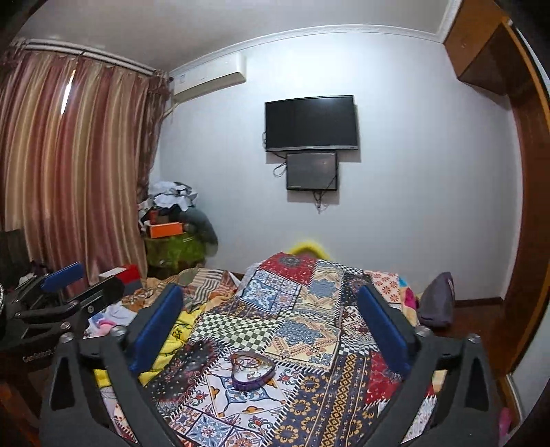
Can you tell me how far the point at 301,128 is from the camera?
149.9 cm

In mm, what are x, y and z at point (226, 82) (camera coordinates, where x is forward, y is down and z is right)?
(1683, -1400, -401)

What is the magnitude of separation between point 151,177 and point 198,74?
1254 mm

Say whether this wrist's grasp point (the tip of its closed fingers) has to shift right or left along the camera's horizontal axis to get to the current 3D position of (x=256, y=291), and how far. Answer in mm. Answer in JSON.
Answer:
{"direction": "left", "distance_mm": 46}

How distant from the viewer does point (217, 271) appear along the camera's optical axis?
131.5 cm

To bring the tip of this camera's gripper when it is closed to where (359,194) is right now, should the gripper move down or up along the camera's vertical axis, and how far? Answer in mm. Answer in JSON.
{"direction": "up", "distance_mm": 283}

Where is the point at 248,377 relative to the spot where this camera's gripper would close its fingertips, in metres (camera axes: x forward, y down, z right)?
(0.237, 0.279, -0.044)

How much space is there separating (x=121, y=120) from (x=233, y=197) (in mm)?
1450

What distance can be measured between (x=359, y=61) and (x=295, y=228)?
5.205 feet

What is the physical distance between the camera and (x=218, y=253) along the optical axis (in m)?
2.058

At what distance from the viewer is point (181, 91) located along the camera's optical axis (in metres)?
1.778

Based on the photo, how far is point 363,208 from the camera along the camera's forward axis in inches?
59.07

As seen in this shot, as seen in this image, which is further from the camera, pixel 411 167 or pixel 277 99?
pixel 277 99

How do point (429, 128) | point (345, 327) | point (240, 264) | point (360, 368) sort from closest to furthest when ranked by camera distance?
point (360, 368)
point (345, 327)
point (429, 128)
point (240, 264)

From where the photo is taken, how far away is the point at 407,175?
1.321 m

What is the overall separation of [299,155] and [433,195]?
1.119m

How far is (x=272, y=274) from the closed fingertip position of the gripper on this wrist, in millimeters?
815

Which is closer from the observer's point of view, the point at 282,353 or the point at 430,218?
the point at 282,353

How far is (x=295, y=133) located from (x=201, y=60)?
1441 mm

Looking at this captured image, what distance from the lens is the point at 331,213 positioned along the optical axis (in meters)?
1.601

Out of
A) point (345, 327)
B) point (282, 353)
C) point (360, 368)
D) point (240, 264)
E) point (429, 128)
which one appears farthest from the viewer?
point (240, 264)

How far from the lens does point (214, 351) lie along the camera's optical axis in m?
0.463

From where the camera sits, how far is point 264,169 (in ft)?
5.707

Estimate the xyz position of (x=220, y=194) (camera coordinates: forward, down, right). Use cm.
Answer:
(193.4, -31.0, -44.8)

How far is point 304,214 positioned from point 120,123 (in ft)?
6.550

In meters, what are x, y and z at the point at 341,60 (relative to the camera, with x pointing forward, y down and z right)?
(1.309, -1.416, 0.627)
